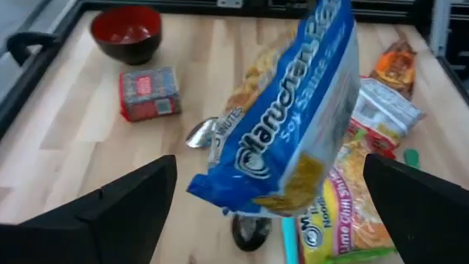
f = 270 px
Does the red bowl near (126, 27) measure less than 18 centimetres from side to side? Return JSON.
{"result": true}
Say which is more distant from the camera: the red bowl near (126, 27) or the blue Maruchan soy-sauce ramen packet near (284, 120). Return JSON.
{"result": "red bowl"}
